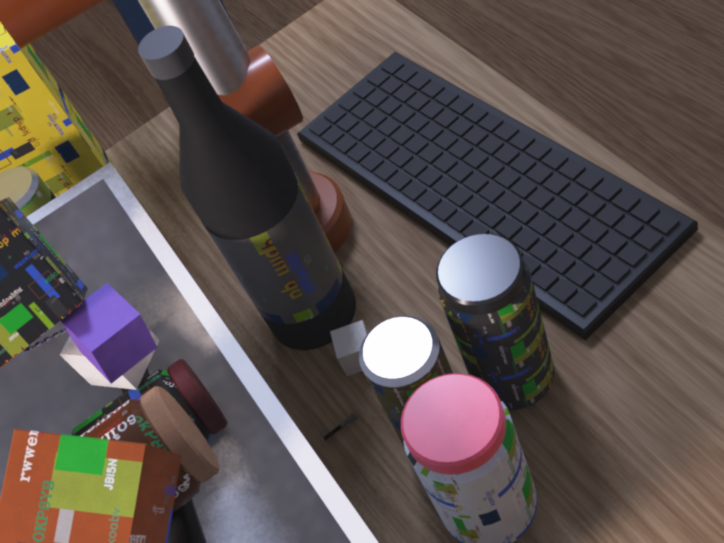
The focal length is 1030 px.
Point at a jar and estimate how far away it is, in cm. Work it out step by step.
Position in the image: (496, 317)
Endpoints: (452, 333), (539, 310)
Size in the image = √((539 - 452)² + (333 - 310)²) = 90 px
True size ≈ 6.0 cm
Distance from the camera = focal length × true size / size in the image = 1030 × 6.0 / 90 = 68.7 cm
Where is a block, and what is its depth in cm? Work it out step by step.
Position in the image: (349, 346)
Endpoints: (346, 326), (360, 370)
Size in the image = √((360 - 346)² + (370 - 326)²) = 46 px
True size ≈ 3.7 cm
Distance from the camera = focal length × true size / size in the image = 1030 × 3.7 / 46 = 82.8 cm
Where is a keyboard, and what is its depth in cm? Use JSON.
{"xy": [500, 188], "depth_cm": 86.6}
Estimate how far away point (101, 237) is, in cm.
80.9
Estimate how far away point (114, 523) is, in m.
0.546
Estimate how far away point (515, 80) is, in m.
2.186
